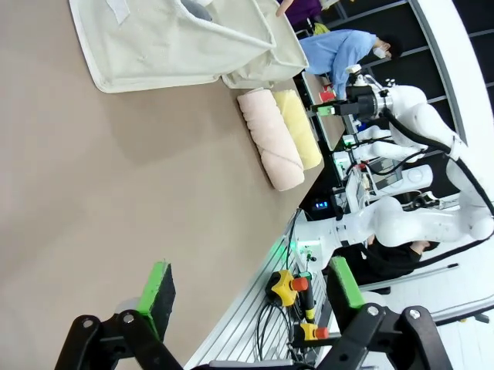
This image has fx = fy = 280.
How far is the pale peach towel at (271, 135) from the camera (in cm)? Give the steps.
Physical size ≈ 20.9 cm
Edge pixels: (253, 91), (292, 187)
Apparent size = √((292 − 253)² + (187 − 91)²) = 104 px
Depth = focal length × physical size ÷ apparent size = 280 × 20.9 ÷ 104 = 56.3 cm
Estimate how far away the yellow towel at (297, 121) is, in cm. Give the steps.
Physical size ≈ 20.8 cm
Edge pixels: (284, 91), (316, 166)
Apparent size = √((316 − 284)² + (166 − 91)²) = 82 px
Depth = focal length × physical size ÷ apparent size = 280 × 20.8 ÷ 82 = 71.0 cm
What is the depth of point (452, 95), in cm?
327.2
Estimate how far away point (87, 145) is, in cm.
24.8
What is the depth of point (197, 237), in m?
0.356
